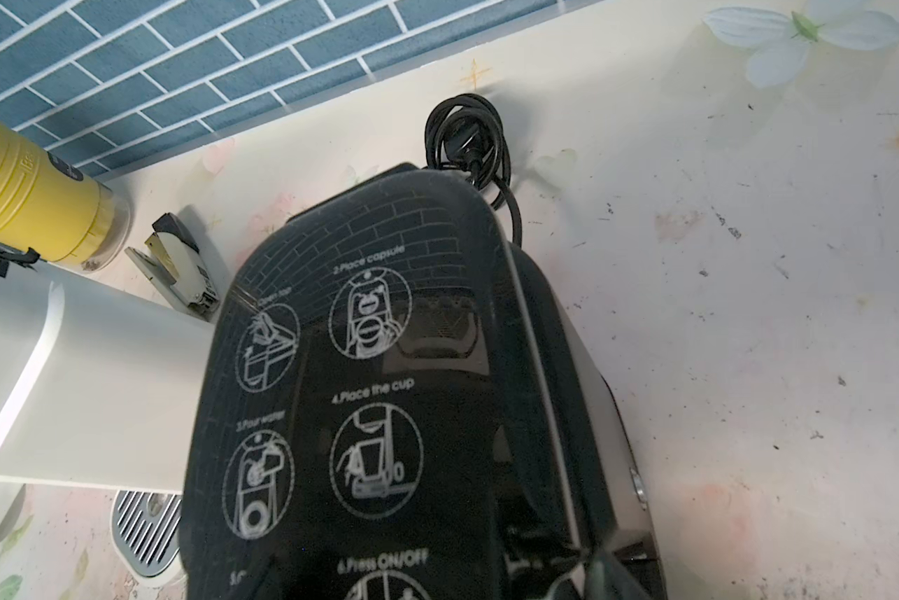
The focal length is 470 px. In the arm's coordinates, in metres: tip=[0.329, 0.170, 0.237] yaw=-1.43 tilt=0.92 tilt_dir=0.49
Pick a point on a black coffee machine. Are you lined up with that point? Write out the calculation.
Black coffee machine: at (417, 531)
Going straight down, the gripper lands at: (423, 574)
Error right in the picture: about 0.003 m
Error up in the picture: about 0.008 m
Picture right, in the arm's axes = (cos(yaw), sin(yaw)) = (cos(-1.43), sin(-1.43)) = (0.140, -0.990)
Picture up, in the arm's axes = (-sin(yaw), cos(yaw)) = (0.990, 0.140)
Move = error right * picture right + error up * picture up = 0.003 * (0.140, -0.990) + 0.008 * (0.990, 0.140) = (0.008, -0.002) m
Target = tip + move = (0.329, 0.170) + (0.008, -0.002) = (0.337, 0.168) m
Length of the move = sqrt(0.008^2 + (-0.002)^2) = 0.008 m
Lined up (within 0.02 m)? 0.008 < 0.02, so yes
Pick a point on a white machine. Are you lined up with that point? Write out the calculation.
White machine: at (2, 373)
Going straight down, the gripper lands at: (423, 574)
Error right in the picture: about -0.255 m
Error up in the picture: about 0.072 m
Picture right, in the arm's axes = (cos(yaw), sin(yaw)) = (cos(-1.43), sin(-1.43)) = (0.140, -0.990)
Picture up, in the arm's axes = (-sin(yaw), cos(yaw)) = (0.990, 0.140)
Move = error right * picture right + error up * picture up = -0.255 * (0.140, -0.990) + 0.072 * (0.990, 0.140) = (0.036, 0.263) m
Target = tip + move = (0.329, 0.170) + (0.036, 0.263) = (0.365, 0.433) m
Length of the move = sqrt(0.036^2 + 0.263^2) = 0.265 m
Lined up (within 0.02 m)? 0.265 >= 0.02, so no
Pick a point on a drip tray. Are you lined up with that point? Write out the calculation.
Drip tray: at (146, 513)
Going straight down, the gripper lands at: (423, 574)
Error right in the picture: about -0.357 m
Error up in the picture: about 0.008 m
Picture right, in the arm's axes = (cos(yaw), sin(yaw)) = (cos(-1.43), sin(-1.43)) = (0.140, -0.990)
Picture up, in the arm's axes = (-sin(yaw), cos(yaw)) = (0.990, 0.140)
Move = error right * picture right + error up * picture up = -0.357 * (0.140, -0.990) + 0.008 * (0.990, 0.140) = (-0.042, 0.355) m
Target = tip + move = (0.329, 0.170) + (-0.042, 0.355) = (0.287, 0.525) m
Length of the move = sqrt((-0.042)^2 + 0.355^2) = 0.357 m
Lined up (within 0.02 m)? 0.357 >= 0.02, so no
